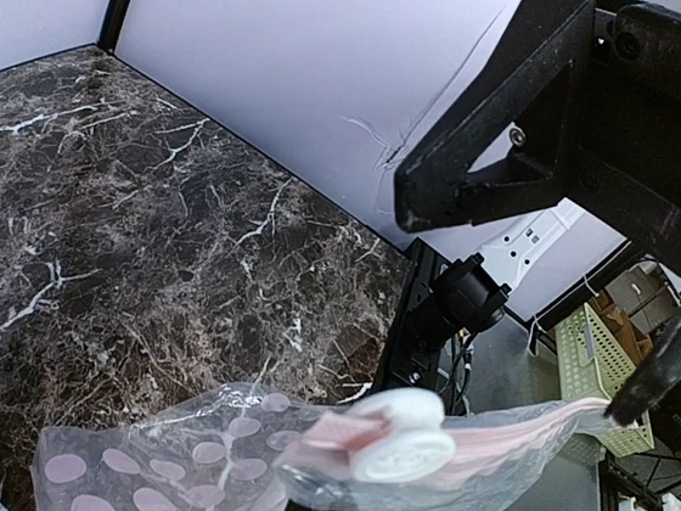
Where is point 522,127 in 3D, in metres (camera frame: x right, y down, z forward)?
(0.055, -0.039, 0.115)

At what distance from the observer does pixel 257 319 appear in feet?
1.44

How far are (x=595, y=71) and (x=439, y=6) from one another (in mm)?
527

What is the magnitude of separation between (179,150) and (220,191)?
93 millimetres

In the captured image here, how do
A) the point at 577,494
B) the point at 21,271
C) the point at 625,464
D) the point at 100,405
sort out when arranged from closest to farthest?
the point at 100,405 < the point at 21,271 < the point at 577,494 < the point at 625,464

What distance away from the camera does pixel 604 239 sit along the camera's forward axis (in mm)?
617

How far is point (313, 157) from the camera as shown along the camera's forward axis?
28.05 inches

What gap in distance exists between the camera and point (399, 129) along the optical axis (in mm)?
643

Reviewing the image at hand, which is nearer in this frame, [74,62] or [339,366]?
[339,366]

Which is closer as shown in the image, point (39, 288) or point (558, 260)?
point (39, 288)

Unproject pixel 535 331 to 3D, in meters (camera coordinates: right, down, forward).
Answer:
(0.374, 0.142, 0.730)

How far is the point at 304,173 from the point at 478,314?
1.351ft

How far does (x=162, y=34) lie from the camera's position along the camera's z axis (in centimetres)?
65.3

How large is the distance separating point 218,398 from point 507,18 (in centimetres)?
60.5

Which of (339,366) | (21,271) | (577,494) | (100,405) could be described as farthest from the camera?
(577,494)

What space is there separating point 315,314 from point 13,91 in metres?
0.54

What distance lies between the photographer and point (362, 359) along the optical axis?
0.48m

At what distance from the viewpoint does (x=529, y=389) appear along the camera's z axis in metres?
0.62

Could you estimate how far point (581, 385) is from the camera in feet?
1.93

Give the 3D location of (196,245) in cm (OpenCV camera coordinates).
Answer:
(-16.5, -1.2, 45.8)

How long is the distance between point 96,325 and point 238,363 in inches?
5.61

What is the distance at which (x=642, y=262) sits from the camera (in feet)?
1.95

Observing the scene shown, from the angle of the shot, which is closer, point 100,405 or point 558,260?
point 100,405
